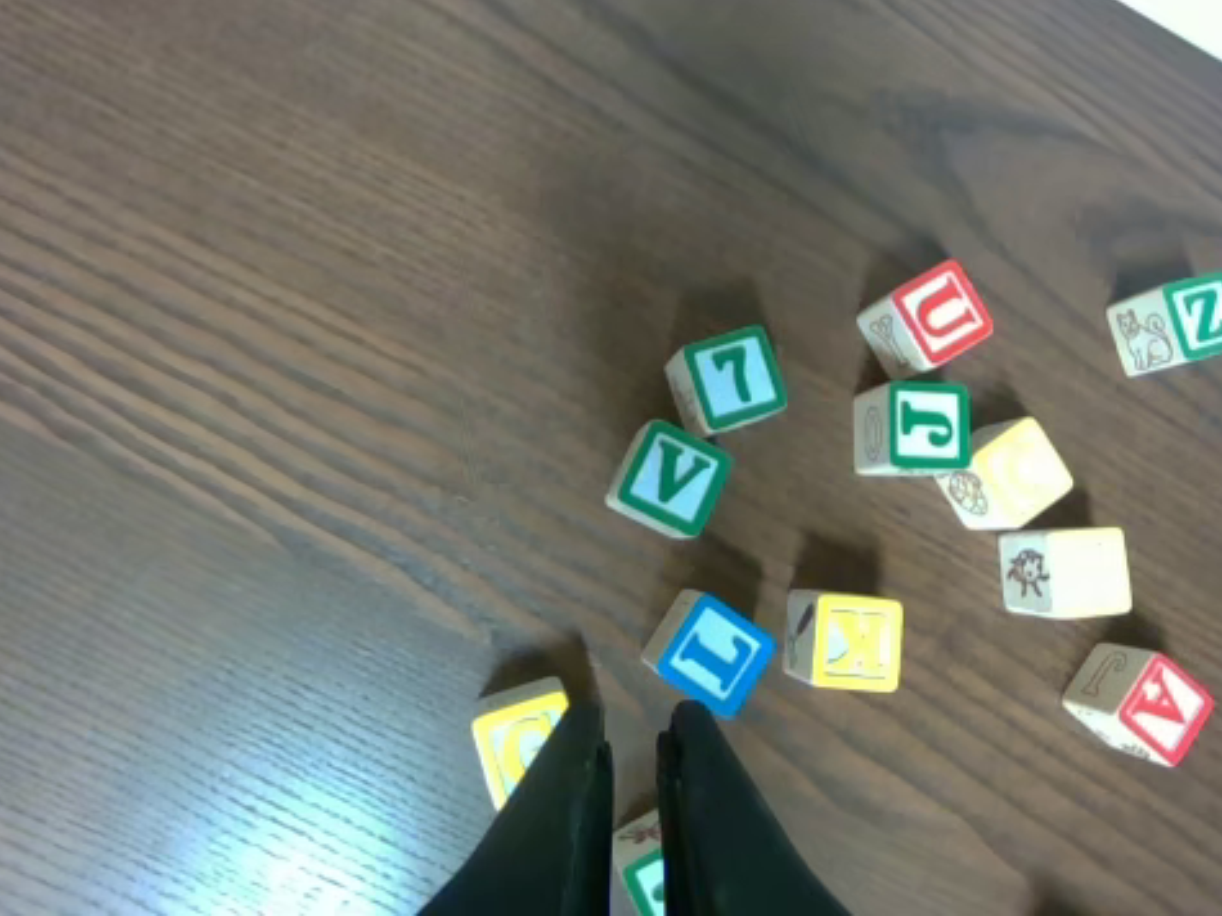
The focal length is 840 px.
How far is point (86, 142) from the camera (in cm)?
28.3
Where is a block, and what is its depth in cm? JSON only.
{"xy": [1133, 696], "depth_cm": 28.8}
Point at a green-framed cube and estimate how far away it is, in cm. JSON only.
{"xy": [721, 371], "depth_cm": 27.7}
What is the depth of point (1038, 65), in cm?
34.2
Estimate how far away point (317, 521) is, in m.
0.282
